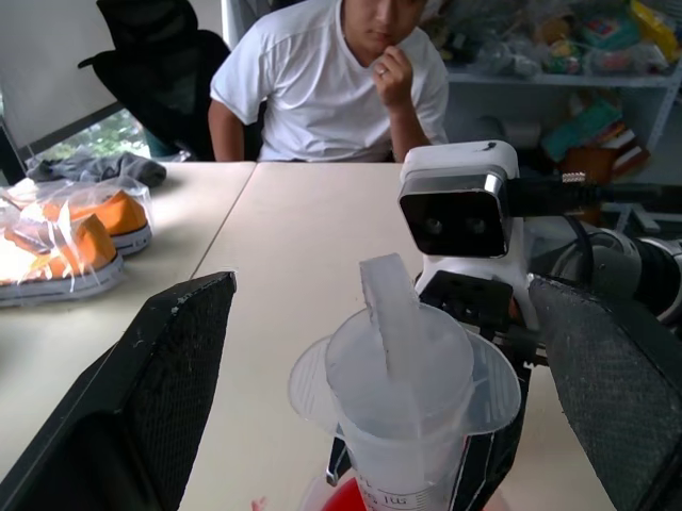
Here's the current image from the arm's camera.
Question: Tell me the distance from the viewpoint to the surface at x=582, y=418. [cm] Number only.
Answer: 7.9

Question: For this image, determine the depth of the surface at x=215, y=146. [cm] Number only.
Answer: 105.7

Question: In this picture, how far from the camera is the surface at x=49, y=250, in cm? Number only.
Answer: 42.4

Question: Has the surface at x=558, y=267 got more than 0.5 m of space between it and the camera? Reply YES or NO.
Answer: NO.

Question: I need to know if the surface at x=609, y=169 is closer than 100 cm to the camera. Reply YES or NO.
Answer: NO.

